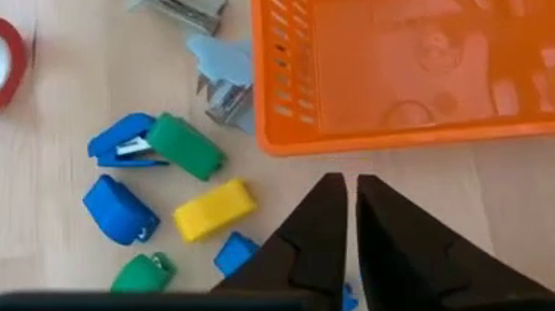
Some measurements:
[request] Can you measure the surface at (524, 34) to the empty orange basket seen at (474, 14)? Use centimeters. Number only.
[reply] 2.5
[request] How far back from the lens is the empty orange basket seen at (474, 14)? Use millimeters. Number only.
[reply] 220
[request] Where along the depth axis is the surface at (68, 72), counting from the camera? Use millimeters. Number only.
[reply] 285
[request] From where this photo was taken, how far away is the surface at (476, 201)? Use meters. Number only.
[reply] 0.215
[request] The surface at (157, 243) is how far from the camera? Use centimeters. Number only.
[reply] 25.8
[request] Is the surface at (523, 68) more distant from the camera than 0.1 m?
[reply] Yes
